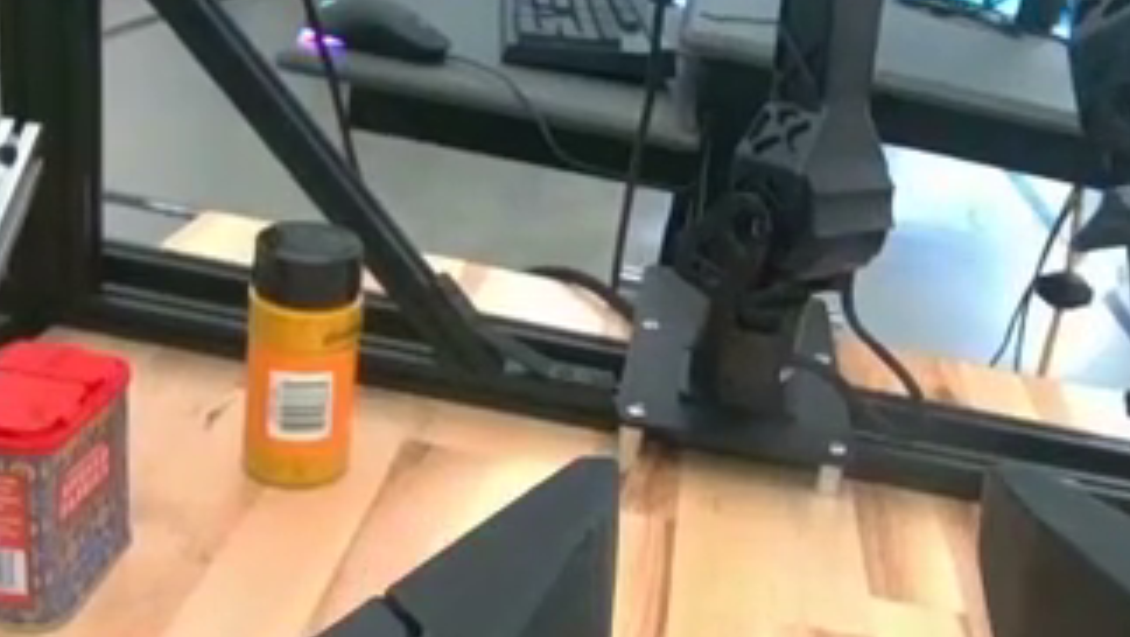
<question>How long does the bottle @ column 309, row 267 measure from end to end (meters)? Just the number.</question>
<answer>0.116</answer>
